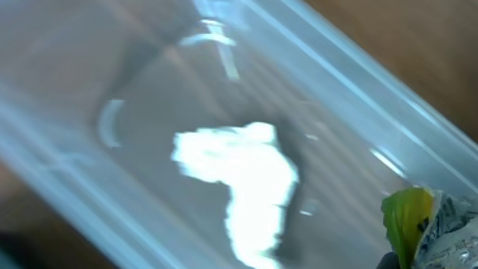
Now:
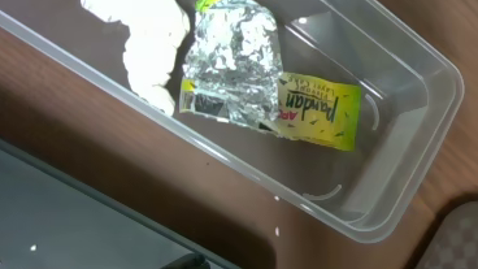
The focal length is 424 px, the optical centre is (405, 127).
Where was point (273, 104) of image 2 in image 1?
out of view
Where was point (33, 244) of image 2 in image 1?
out of view
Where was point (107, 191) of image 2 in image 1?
out of view
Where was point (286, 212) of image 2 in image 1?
out of view
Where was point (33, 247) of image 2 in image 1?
out of view
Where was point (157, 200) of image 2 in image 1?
out of view
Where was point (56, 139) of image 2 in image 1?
out of view
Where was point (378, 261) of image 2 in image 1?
out of view
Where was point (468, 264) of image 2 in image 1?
out of view
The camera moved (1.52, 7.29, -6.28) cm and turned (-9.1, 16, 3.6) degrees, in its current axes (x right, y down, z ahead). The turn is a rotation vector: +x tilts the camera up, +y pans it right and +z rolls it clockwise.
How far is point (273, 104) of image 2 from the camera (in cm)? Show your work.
Same point in image 1: out of view, so can't triangulate
Depth by eye ≈ 30.8 cm
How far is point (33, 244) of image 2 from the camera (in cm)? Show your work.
Same point in image 1: out of view, so can't triangulate
Depth by eye ≈ 25.4 cm
